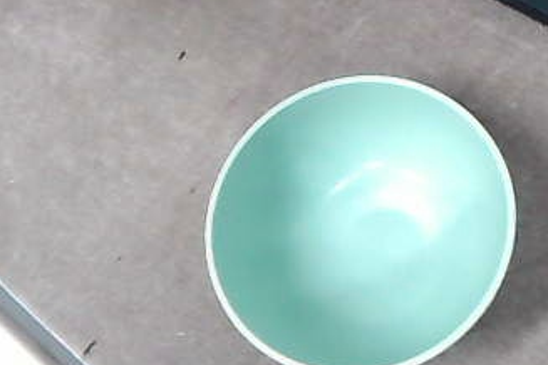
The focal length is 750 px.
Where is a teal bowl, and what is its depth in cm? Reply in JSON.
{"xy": [361, 210], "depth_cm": 32.9}
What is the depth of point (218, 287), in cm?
28.2
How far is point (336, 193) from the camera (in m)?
0.328
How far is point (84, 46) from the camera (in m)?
0.422
